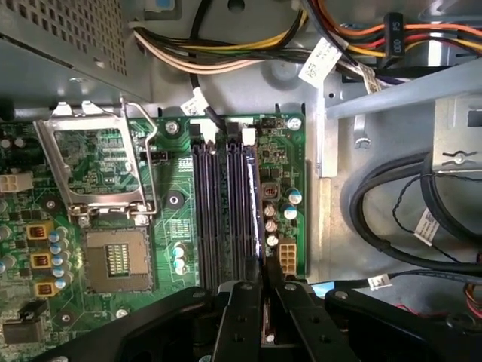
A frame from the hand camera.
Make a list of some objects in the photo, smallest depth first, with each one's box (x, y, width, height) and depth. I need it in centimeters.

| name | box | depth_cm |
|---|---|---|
| perforated metal box | [0, 0, 151, 104] | 8.1 |
| cylindrical capacitor | [14, 137, 12, 11] | 16.1 |
| cylindrical capacitor | [0, 138, 12, 11] | 16.2 |
| black cable | [420, 155, 62, 92] | 17.0 |
| cylindrical capacitor | [264, 204, 12, 13] | 17.3 |
| black memory slot | [191, 143, 33, 147] | 17.4 |
| cylindrical capacitor | [265, 219, 13, 14] | 17.4 |
| cylindrical capacitor | [266, 235, 13, 12] | 17.5 |
| cylindrical capacitor | [287, 188, 16, 17] | 17.6 |
| metal CPU socket bracket | [34, 102, 124, 125] | 17.6 |
| cylindrical capacitor | [282, 204, 15, 16] | 17.7 |
| cylindrical capacitor | [52, 250, 18, 16] | 17.7 |
| cylindrical capacitor | [54, 272, 19, 18] | 18.0 |
| green motherboard | [0, 114, 307, 248] | 18.0 |
| cylindrical capacitor | [0, 225, 11, 16] | 18.1 |
| cylindrical capacitor | [0, 255, 16, 19] | 18.4 |
| cylindrical capacitor | [172, 243, 13, 16] | 18.6 |
| cylindrical capacitor | [173, 258, 12, 11] | 18.8 |
| black cable | [349, 165, 133, 110] | 19.5 |

